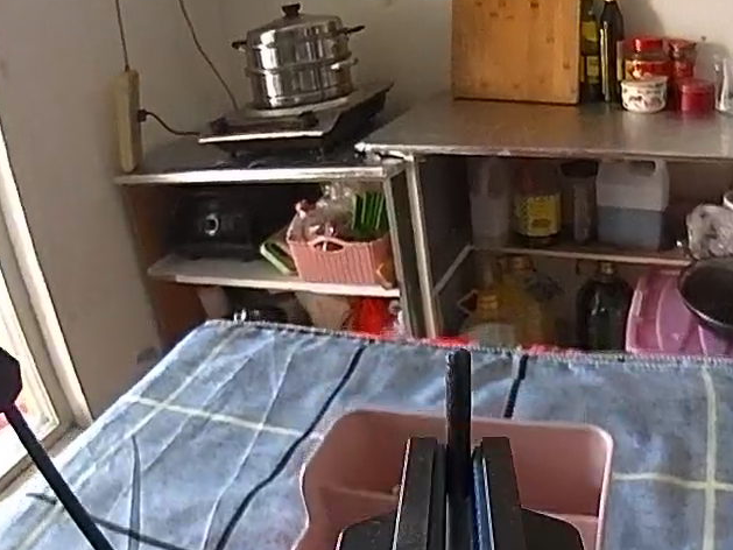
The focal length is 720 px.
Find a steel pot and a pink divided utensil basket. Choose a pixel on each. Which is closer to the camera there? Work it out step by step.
Steel pot: pixel (302, 63), depth ~ 148.5 cm
Pink divided utensil basket: pixel (561, 463), depth ~ 36.4 cm
Comparison: 36.4 < 148.5
Answer: pink divided utensil basket
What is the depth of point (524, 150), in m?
1.290
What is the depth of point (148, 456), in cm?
57.7
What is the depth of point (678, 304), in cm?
148.8
